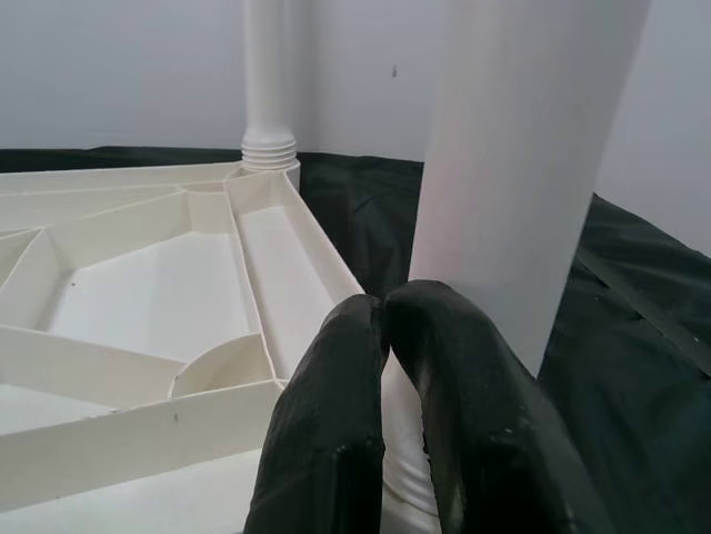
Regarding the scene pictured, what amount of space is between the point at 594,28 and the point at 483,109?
20 mm

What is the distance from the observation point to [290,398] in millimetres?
66

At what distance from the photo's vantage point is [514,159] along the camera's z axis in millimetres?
82

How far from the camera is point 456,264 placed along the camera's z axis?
3.64 inches

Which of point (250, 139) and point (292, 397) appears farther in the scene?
point (250, 139)

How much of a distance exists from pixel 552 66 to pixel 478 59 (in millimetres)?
13

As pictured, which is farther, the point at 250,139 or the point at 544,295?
the point at 250,139

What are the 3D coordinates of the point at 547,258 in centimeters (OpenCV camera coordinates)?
(3.9, -0.1, 9.1)

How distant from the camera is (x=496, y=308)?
0.091 metres

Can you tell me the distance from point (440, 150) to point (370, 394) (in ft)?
0.172

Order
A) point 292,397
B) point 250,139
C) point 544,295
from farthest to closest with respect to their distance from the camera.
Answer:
point 250,139 → point 544,295 → point 292,397

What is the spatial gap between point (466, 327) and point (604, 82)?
49mm

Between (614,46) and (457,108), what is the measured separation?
0.088ft

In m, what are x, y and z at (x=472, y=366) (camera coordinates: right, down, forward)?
(0.017, 0.015, 0.064)

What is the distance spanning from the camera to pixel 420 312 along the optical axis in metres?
0.080

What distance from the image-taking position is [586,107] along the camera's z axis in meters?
0.078

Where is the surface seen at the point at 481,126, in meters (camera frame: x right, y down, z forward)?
(0.023, -0.025, 0.083)

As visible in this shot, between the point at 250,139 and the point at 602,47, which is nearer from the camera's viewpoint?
the point at 602,47

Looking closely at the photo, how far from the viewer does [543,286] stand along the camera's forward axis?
94 millimetres

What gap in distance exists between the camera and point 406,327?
0.083 metres

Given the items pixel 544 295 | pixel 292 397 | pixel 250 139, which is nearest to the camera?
pixel 292 397

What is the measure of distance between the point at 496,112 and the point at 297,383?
0.058 meters

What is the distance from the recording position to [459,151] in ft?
0.287
